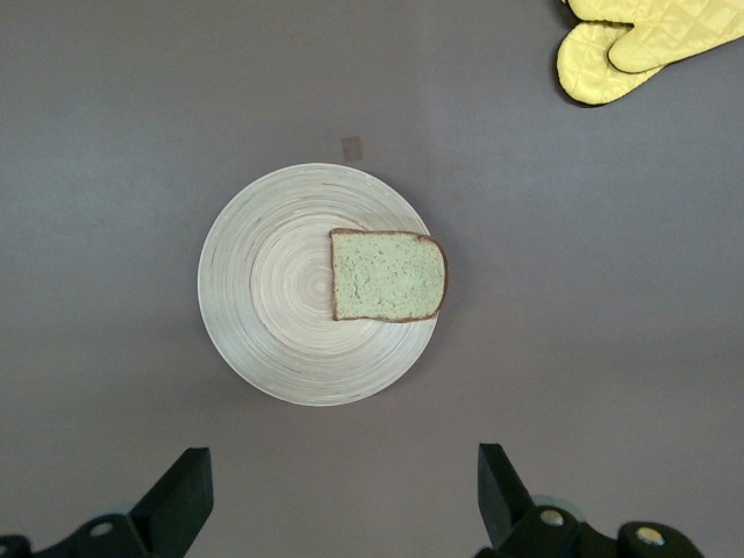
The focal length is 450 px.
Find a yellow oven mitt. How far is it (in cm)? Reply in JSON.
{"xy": [672, 29], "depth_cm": 51.9}
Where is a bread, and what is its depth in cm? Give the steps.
Position in the image: (388, 272)
Endpoints: (333, 274), (447, 276)
Size in pixels = √((447 - 333)² + (276 - 274)²) = 114 px
Actual size ≈ 14.1 cm
Distance from the camera = focal length · actual size / size in pixels = 450 · 14.1 / 114 = 55.7 cm
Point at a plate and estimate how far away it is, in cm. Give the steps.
Position in the image: (264, 264)
Endpoints: (305, 164), (324, 405)
Size in pixels = √((324 - 305)² + (405 - 164)²) = 242 px
Actual size ≈ 30.0 cm
Distance from the camera = focal length · actual size / size in pixels = 450 · 30.0 / 242 = 55.8 cm
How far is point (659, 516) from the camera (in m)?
0.630
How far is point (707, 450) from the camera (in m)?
0.616
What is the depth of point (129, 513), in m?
0.114
